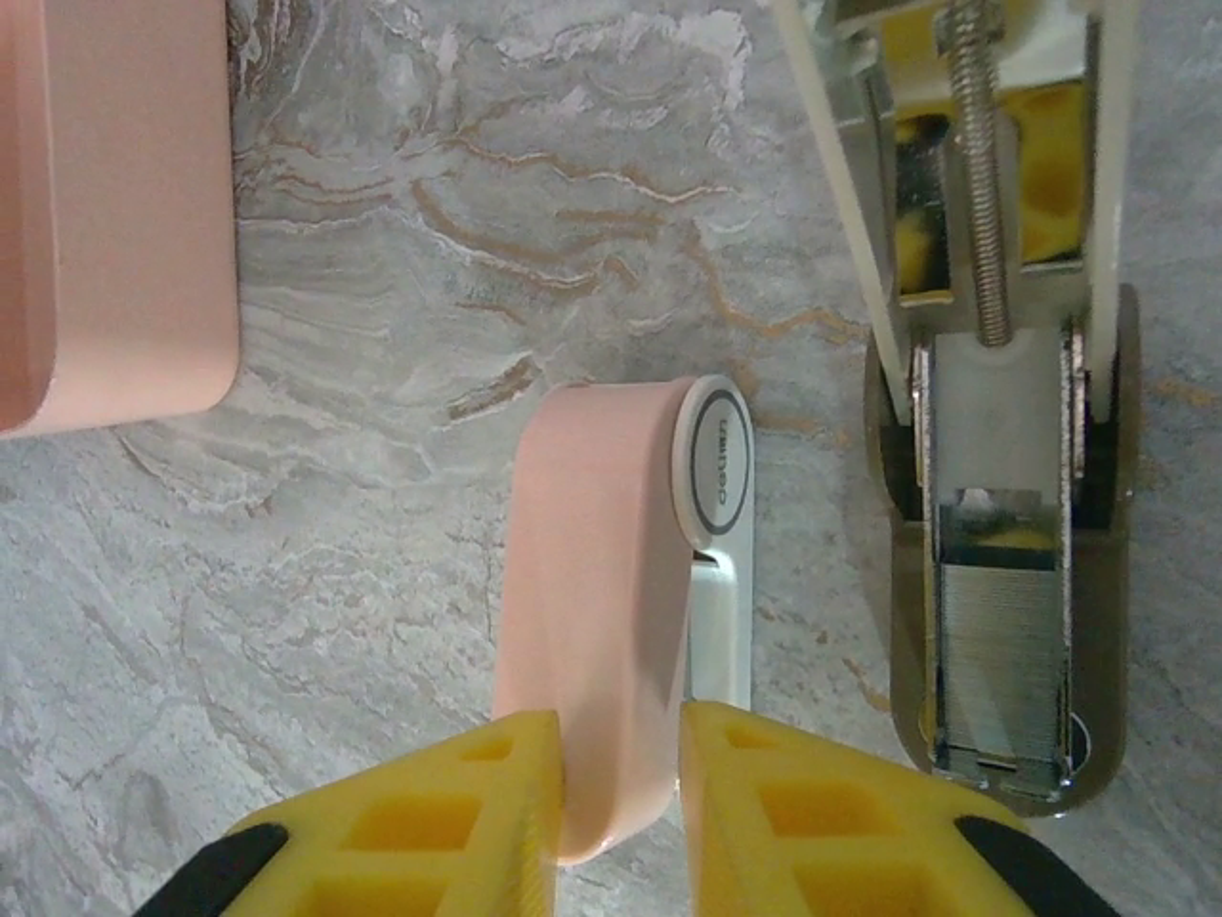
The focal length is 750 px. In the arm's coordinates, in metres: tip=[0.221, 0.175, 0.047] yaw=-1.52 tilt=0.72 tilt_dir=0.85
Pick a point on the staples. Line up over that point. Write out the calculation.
Staples: pixel (997, 660)
Going straight down, the gripper lands at: (622, 741)
Offset right in the image ≈ 0.042 m
Offset up in the image ≈ 0.010 m
Image right, in the arm's axes = (cos(yaw), sin(yaw)) = (cos(-1.52), sin(-1.52)) = (0.051, -0.999)
Image up, in the arm's axes = (-sin(yaw), cos(yaw)) = (0.999, 0.051)
Move = offset right × image right + offset up × image up = 0.042 × (0.051, -0.999) + 0.010 × (0.999, 0.051) = (0.012, -0.041) m
Target = tip + move = (0.221, 0.175) + (0.012, -0.041) = (0.233, 0.134) m
Distance to move = √(0.012² + (-0.041)²) = 0.043 m
Lined up before moving (within 0.02 m)? 0.043 ≥ 0.02, so no
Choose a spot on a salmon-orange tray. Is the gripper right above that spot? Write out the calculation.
Salmon-orange tray: pixel (115, 211)
Going straight down, the gripper lands at: (622, 741)
Offset right in the image ≈ -0.123 m
Offset up in the image ≈ 0.093 m
Image right, in the arm's axes = (cos(yaw), sin(yaw)) = (cos(-1.52), sin(-1.52)) = (0.051, -0.999)
Image up, in the arm's axes = (-sin(yaw), cos(yaw)) = (0.999, 0.051)
Move = offset right × image right + offset up × image up = -0.123 × (0.051, -0.999) + 0.093 × (0.999, 0.051) = (0.087, 0.128) m
Target = tip + move = (0.221, 0.175) + (0.087, 0.128) = (0.308, 0.303) m
Distance to move = √(0.087² + 0.128²) = 0.155 m
Lined up (within 0.02 m)? 0.155 ≥ 0.02, so no
